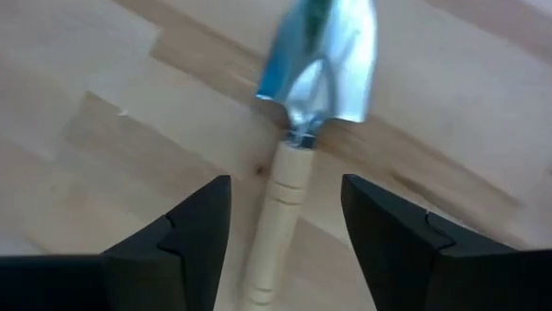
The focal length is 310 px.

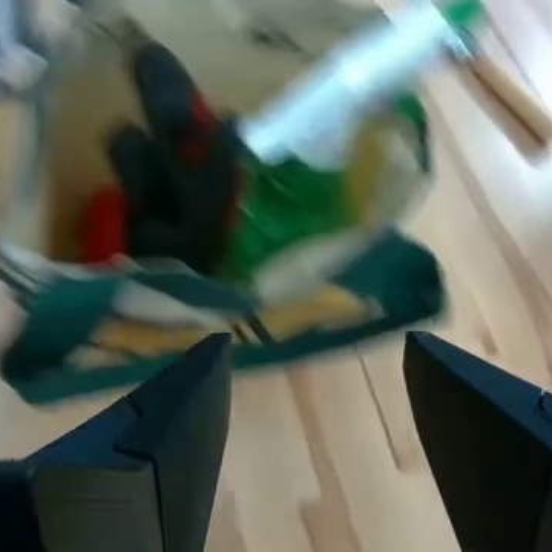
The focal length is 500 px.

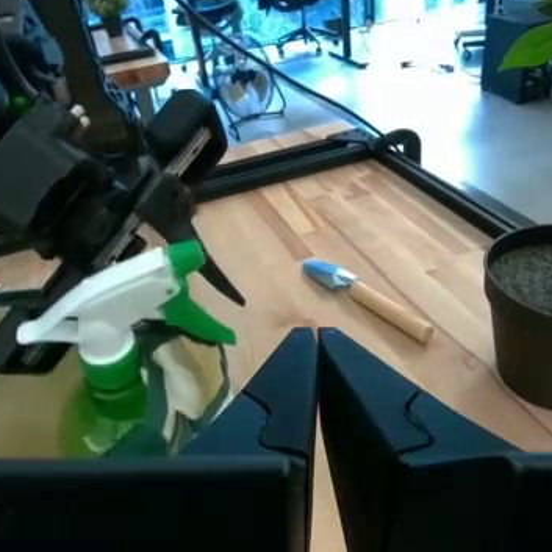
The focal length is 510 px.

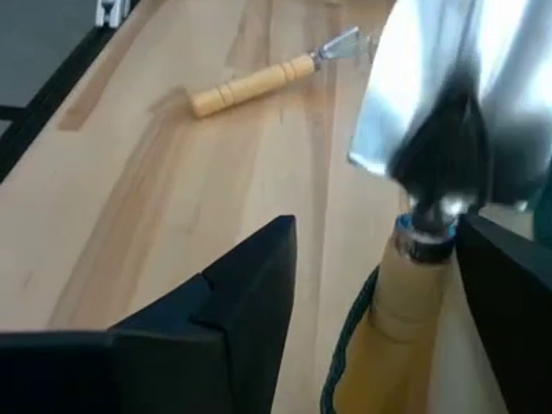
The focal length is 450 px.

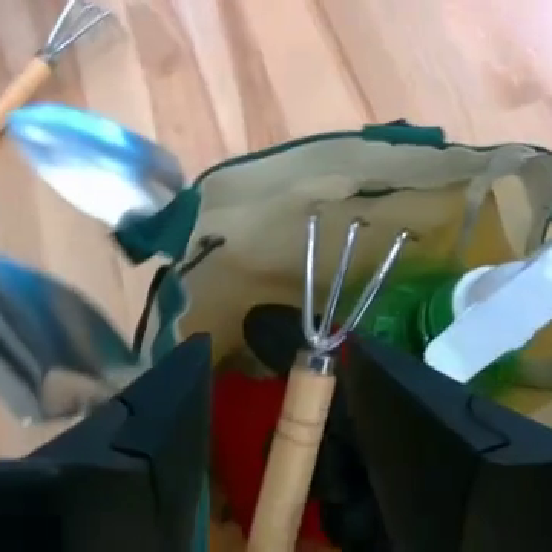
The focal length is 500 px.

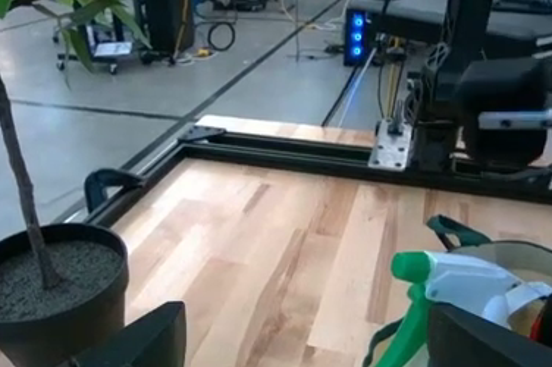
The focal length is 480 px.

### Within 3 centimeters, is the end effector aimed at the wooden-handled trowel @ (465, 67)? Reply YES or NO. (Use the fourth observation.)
NO

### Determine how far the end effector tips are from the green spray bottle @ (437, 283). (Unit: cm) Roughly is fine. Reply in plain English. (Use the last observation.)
The gap from the gripper tips to the green spray bottle @ (437, 283) is around 14 centimeters.

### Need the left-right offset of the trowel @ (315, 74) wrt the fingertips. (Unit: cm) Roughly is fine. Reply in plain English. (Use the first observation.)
The lateral shift required before the jaws line up with the trowel @ (315, 74) is 1 centimeter to the right.

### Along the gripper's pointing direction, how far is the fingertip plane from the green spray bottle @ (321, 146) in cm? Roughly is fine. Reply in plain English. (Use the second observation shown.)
Counting only the direction the gripper points, the green spray bottle @ (321, 146) is ahead of the jaw tips by 10 centimeters.

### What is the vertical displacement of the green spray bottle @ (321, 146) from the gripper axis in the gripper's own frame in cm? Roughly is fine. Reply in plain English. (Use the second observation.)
Measured in the wrist cam image, the green spray bottle @ (321, 146)'s vertical distance from the end effector's aim line is 3 centimeters up.

